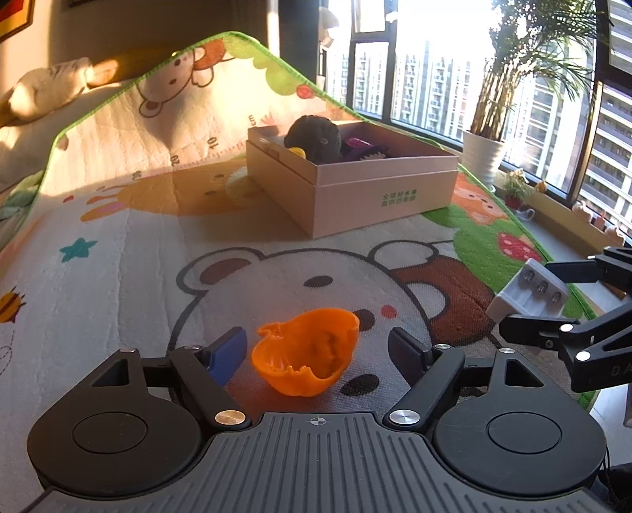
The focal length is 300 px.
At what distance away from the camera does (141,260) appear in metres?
0.23

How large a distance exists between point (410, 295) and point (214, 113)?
2.024 ft

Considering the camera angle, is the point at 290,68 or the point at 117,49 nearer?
the point at 290,68

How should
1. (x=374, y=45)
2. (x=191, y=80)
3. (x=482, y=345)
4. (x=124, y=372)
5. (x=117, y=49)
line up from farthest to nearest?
(x=374, y=45)
(x=117, y=49)
(x=191, y=80)
(x=482, y=345)
(x=124, y=372)

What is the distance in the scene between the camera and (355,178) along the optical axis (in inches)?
10.02

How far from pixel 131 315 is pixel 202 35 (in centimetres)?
126.2

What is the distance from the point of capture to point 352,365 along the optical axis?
0.538 feet

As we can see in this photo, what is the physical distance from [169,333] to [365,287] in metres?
0.14

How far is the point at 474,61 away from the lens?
70.02 inches

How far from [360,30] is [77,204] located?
3502 mm

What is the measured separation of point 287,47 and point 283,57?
0.05 m

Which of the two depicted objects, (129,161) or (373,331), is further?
(129,161)

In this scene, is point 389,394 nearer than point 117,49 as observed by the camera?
Yes

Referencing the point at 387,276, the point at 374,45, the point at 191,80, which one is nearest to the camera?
the point at 387,276

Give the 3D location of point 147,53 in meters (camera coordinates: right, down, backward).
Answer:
(-0.690, -0.843, -0.836)

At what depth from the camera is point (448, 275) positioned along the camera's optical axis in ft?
0.77

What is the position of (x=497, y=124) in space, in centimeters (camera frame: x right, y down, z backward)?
(115.5, -87.1, -148.8)

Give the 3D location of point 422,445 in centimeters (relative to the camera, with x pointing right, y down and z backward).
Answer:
(2.2, 3.9, -5.0)

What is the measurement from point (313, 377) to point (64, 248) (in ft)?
0.97

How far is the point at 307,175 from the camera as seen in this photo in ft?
0.81

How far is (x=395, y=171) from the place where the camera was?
27.2 cm

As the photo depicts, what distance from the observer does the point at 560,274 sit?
18.6 cm

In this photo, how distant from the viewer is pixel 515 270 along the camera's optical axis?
0.24 meters
